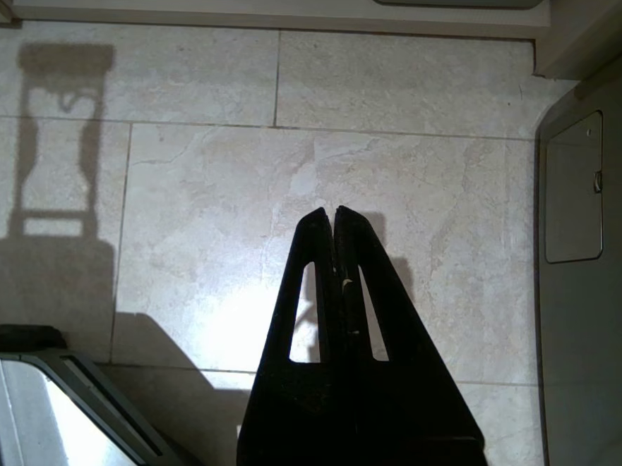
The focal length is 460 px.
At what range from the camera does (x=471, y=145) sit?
597 mm

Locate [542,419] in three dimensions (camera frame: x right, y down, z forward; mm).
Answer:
(278, 225, 553)

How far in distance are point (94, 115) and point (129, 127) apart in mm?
49

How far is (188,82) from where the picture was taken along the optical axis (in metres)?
0.596

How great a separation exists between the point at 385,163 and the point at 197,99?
10.17 inches

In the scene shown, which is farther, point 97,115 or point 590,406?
point 97,115

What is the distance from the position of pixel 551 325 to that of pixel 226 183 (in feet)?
1.405

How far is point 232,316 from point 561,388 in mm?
388

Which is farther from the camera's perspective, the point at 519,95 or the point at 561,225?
the point at 519,95

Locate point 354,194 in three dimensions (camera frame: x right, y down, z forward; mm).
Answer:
(55, -49, 586)

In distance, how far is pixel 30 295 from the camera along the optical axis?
56.4 centimetres

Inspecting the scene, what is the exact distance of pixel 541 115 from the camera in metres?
0.605

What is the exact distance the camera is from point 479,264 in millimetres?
583

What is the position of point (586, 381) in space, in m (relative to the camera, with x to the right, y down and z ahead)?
(0.285, 0.154, 0.478)

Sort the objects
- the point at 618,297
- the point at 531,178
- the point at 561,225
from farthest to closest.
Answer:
the point at 531,178 → the point at 561,225 → the point at 618,297

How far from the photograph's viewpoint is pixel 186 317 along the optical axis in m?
0.563

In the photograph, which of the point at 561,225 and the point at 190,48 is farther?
the point at 190,48

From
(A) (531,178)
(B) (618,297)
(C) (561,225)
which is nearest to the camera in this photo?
(B) (618,297)

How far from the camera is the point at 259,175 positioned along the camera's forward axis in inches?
23.00

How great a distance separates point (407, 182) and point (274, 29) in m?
0.267

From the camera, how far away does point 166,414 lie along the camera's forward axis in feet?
1.816

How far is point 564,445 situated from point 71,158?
2.238ft

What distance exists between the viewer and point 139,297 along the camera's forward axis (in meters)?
0.565
